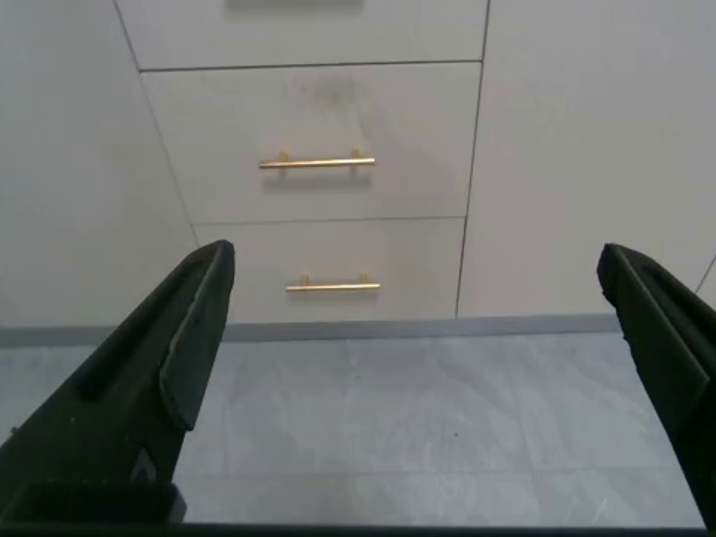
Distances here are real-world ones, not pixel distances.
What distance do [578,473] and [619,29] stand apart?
636 millimetres

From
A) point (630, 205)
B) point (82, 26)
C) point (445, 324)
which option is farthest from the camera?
point (445, 324)

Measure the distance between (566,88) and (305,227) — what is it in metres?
0.41

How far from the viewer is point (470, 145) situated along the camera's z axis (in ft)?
2.14

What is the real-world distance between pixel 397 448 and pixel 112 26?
706 mm

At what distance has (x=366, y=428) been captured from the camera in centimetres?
83.3

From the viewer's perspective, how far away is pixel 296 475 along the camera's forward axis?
0.79 metres

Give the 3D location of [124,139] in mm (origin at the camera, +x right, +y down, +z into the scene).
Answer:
(-302, -168, 647)

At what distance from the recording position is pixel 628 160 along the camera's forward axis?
0.67 m

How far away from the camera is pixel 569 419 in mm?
807

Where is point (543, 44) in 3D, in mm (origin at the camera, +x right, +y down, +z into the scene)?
(218, -264, 560)

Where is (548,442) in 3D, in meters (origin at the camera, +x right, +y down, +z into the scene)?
(0.312, 0.286, 0.786)

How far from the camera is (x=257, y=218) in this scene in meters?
0.73

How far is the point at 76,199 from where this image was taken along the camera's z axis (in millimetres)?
718

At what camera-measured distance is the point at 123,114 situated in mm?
622

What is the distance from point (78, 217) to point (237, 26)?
1.282ft

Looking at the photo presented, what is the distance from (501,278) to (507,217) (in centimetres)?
13.4

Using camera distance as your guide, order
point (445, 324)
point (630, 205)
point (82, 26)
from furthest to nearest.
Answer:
point (445, 324), point (630, 205), point (82, 26)

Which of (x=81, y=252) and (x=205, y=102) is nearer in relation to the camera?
(x=205, y=102)

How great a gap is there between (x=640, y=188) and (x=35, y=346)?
3.913ft

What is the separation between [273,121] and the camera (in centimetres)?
62.7

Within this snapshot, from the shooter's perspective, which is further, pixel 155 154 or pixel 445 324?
pixel 445 324

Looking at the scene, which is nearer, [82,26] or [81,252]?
[82,26]
